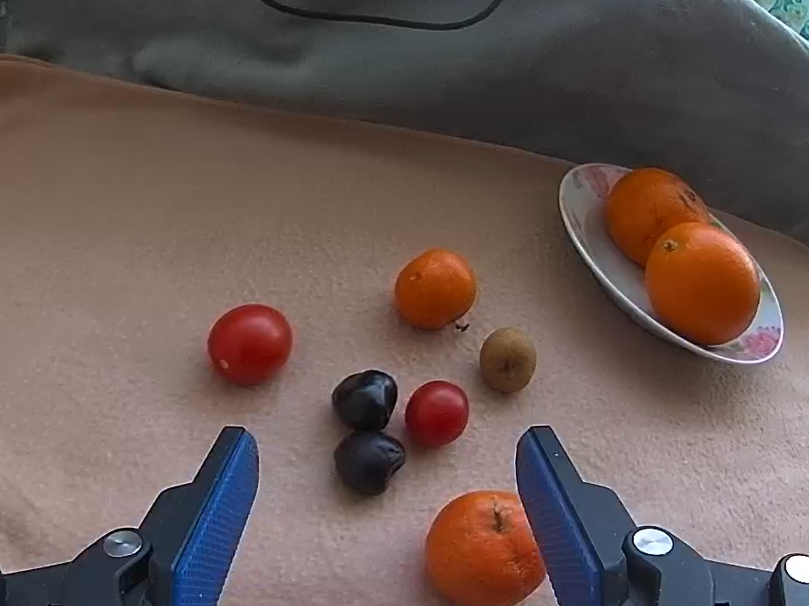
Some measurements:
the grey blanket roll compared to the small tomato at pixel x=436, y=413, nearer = small tomato
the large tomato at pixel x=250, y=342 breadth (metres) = 0.033
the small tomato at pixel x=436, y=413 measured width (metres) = 0.025
